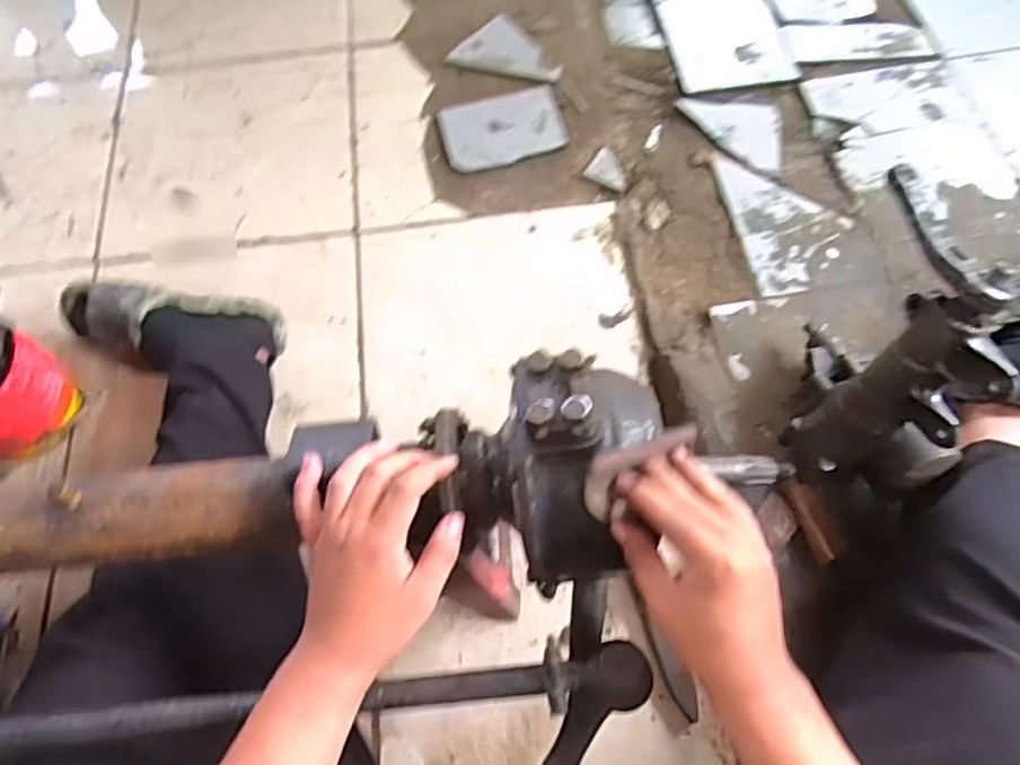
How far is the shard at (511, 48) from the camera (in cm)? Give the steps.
Opposite edges: (447, 53), (561, 74)
Actual size ≈ 19.9 cm
Size in the image = √((561 − 447)² + (74 − 53)²) = 116 px
Focal length ≈ 660 px
Depth = focal length × actual size ÷ size in the image = 660 × 19.9 ÷ 116 = 113.2 cm
